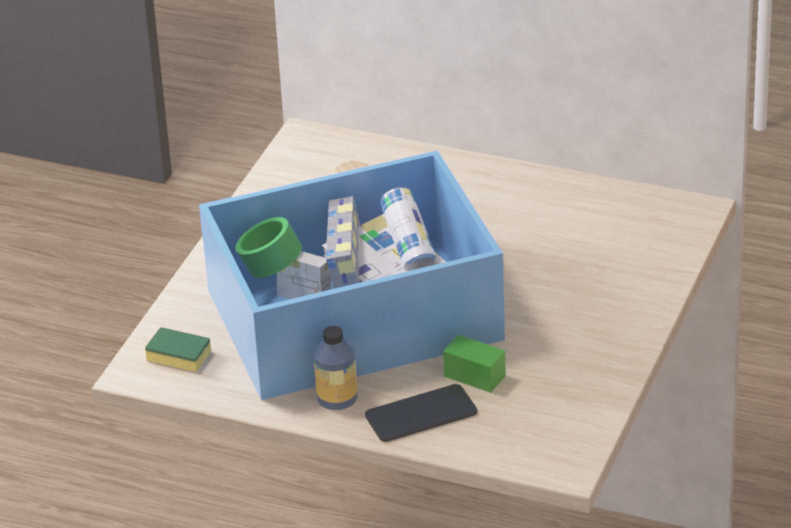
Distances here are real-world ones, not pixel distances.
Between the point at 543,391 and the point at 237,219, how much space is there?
0.57 meters

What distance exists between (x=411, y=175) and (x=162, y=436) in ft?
3.66

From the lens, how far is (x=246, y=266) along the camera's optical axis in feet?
14.67

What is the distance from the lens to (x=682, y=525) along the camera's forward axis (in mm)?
5197

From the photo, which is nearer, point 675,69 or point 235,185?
point 675,69

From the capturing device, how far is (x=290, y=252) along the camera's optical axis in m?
4.46

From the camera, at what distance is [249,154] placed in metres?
6.22

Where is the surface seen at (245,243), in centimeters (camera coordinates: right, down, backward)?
(-23.7, -3.2, -450.1)

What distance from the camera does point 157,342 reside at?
443.6 centimetres

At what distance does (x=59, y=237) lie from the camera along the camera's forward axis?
19.690 feet

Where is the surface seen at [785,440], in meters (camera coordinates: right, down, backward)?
(0.740, 0.334, -5.380)

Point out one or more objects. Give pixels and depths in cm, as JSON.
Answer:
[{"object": "phone", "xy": [420, 412], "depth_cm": 430.3}]

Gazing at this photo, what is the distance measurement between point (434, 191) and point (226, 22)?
2151 millimetres

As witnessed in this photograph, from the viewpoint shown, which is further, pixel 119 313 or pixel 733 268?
pixel 119 313

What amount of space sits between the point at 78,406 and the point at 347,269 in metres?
1.30

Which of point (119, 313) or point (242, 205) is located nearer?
point (242, 205)

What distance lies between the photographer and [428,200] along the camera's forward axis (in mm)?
4616

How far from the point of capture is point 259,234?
4515 millimetres
